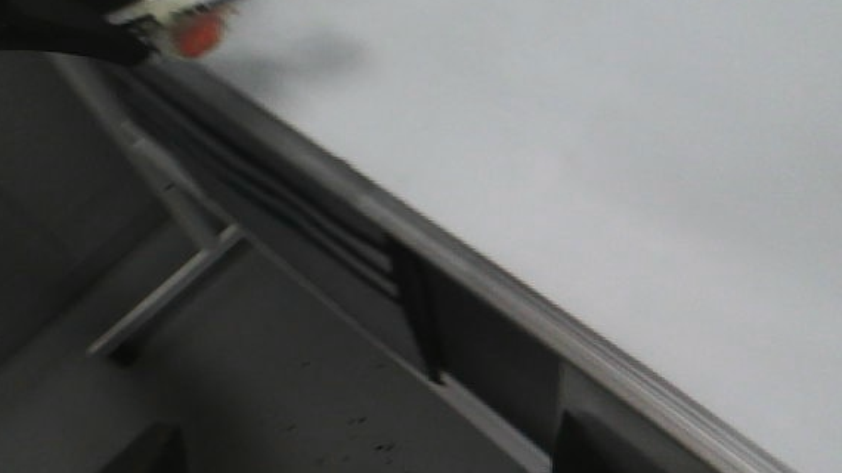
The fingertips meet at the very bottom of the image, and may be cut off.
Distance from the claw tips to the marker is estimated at 24.7 cm.
